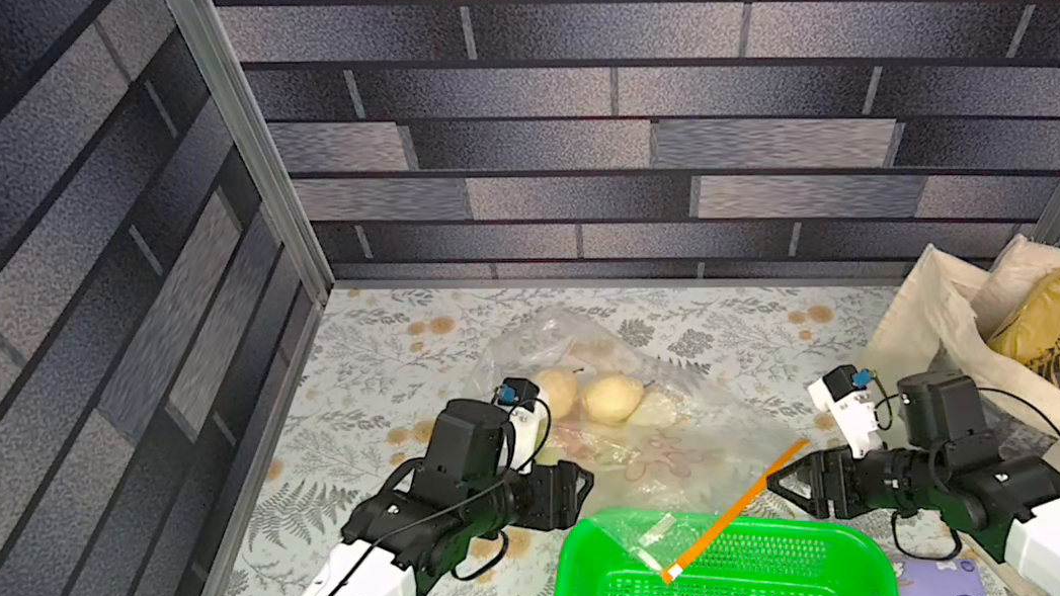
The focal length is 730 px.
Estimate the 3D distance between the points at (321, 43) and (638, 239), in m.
0.53
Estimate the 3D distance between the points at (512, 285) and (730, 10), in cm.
55.9
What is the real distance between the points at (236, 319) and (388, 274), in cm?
28.9
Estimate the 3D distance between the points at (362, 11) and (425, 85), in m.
0.12
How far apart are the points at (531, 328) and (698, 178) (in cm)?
34.7
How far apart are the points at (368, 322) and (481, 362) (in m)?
0.29
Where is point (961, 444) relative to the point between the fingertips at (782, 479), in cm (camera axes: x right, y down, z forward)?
12.1, -5.9, -16.9
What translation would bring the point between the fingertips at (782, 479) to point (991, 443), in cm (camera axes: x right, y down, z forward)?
15.0, -6.0, -16.3
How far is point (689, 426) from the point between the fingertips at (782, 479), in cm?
25.8
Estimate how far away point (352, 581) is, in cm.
52.2
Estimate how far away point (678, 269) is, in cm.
126.2
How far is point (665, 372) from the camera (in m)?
1.12
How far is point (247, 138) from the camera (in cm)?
102.3
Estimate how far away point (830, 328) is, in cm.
117.8
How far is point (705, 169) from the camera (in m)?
1.12
